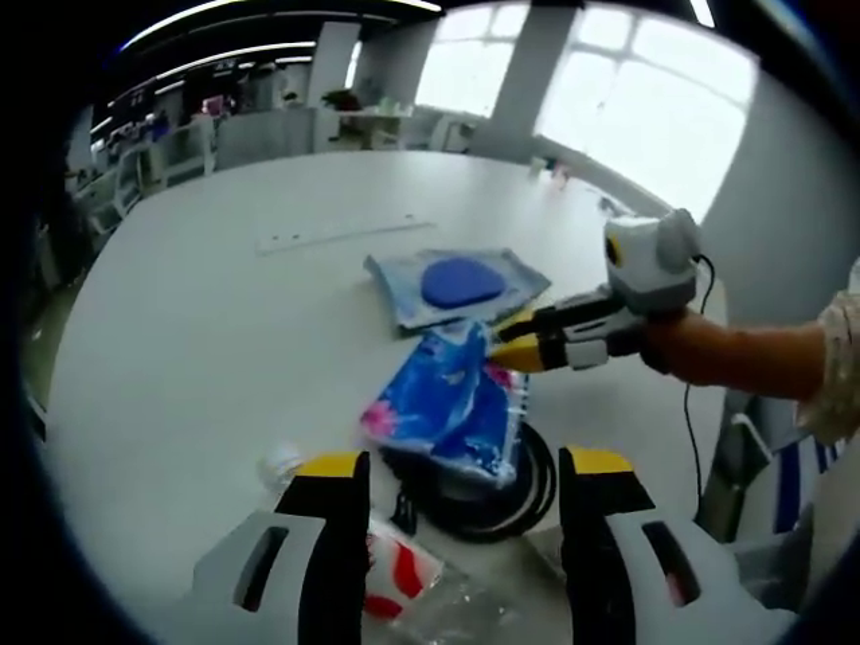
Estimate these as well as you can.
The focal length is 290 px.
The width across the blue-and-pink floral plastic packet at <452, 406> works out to 109 mm.
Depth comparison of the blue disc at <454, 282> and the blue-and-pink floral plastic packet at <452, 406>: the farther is the blue disc.
